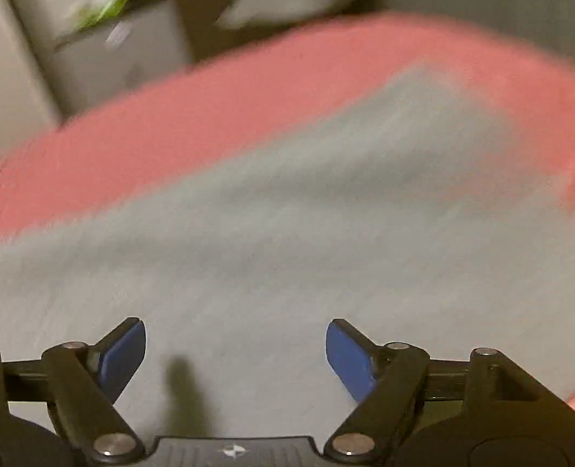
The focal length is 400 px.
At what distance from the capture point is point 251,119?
344mm

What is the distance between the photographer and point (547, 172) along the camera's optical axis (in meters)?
0.229

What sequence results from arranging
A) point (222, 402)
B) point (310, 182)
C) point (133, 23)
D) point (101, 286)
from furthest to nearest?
1. point (133, 23)
2. point (310, 182)
3. point (101, 286)
4. point (222, 402)

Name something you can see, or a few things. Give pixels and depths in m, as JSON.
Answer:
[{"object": "pants", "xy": [283, 220], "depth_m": 0.242}, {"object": "pink bedspread", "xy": [527, 63], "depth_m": 0.331}]

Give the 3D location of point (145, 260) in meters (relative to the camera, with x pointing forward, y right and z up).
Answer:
(0.232, -0.085, -0.016)

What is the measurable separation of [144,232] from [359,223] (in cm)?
13.6

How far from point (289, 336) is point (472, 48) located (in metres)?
0.379

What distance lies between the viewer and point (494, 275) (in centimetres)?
18.6

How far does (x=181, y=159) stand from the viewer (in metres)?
0.317

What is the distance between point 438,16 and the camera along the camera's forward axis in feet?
3.975

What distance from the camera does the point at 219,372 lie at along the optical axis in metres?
0.172

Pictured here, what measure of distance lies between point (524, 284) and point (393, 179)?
0.355ft

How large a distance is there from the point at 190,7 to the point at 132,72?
0.352 m

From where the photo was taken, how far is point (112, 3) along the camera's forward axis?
1.277 metres

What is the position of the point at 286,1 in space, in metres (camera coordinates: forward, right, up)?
(1.219, 0.018, 0.787)

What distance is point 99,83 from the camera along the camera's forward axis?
1259mm

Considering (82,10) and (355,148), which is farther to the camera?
(82,10)

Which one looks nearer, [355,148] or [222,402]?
[222,402]
